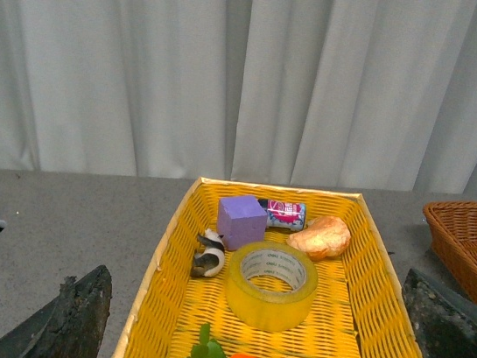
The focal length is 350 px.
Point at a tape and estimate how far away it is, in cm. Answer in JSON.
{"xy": [270, 311], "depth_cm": 39.6}
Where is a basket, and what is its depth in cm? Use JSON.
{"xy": [355, 346], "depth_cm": 40.4}
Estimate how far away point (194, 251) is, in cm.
51.0
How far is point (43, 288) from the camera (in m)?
0.47
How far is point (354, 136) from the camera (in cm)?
69.0
